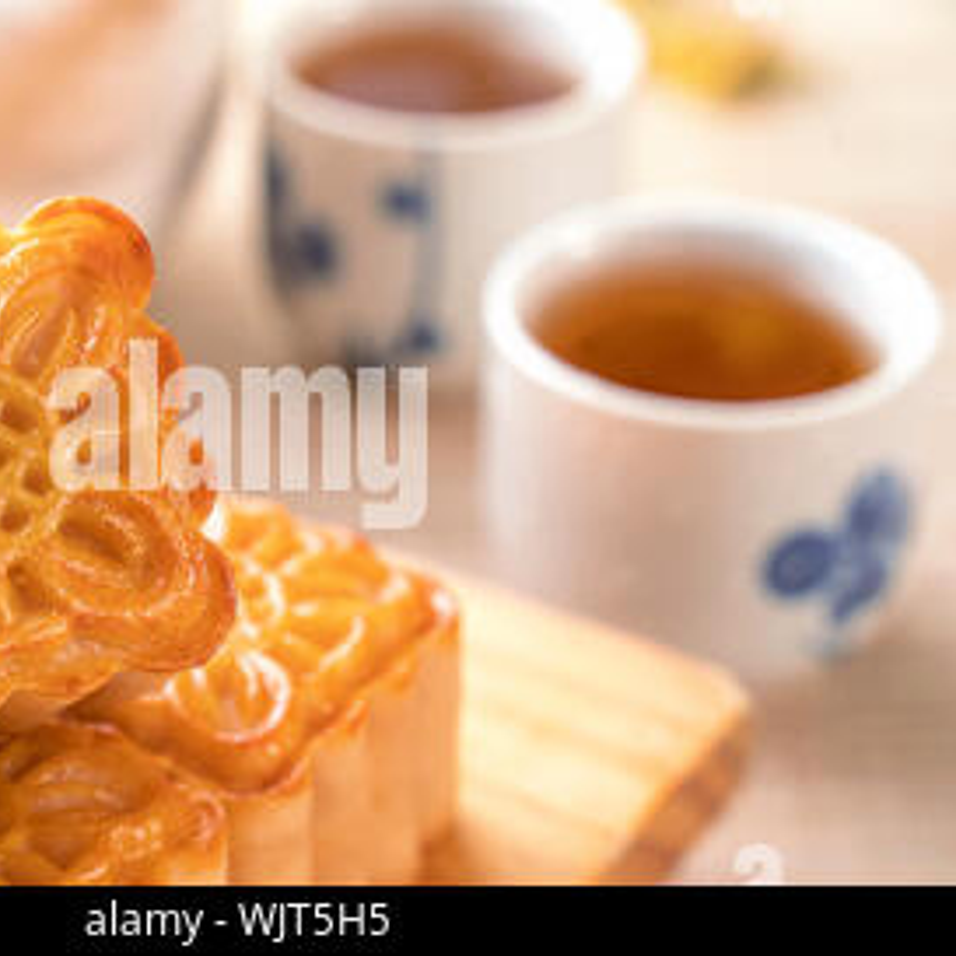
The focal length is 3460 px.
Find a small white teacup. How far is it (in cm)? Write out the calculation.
Position in the image: (705, 470)
Endpoints: (523, 239), (873, 625)
Span in the image = sqrt((873 - 523)**2 + (625 - 239)**2) = 521 px
Physical span ~ 7.7 cm
Depth = focal length * physical span / span in the image = 3460 * 7.7 / 521 = 51.1 cm
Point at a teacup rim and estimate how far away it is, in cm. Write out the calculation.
Position in the image: (719, 222)
Endpoints: (485, 292), (943, 320)
Span in the image = sqrt((943 - 485)**2 + (320 - 292)**2) = 459 px
Physical span ~ 7.0 cm
Depth = focal length * physical span / span in the image = 3460 * 7.0 / 459 = 52.8 cm
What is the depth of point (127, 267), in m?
0.40
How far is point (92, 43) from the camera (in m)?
0.52
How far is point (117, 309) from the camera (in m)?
0.40
